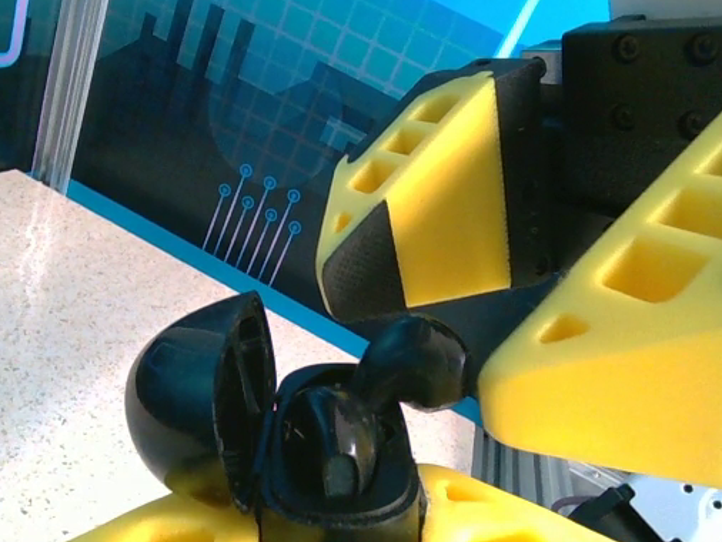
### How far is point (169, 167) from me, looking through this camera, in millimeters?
around 767 millimeters

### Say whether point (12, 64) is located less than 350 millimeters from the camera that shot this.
no

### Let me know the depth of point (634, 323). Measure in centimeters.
around 7.4 centimeters

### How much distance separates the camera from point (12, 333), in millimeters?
around 487 millimeters

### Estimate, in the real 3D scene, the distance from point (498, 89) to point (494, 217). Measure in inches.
around 1.2 inches

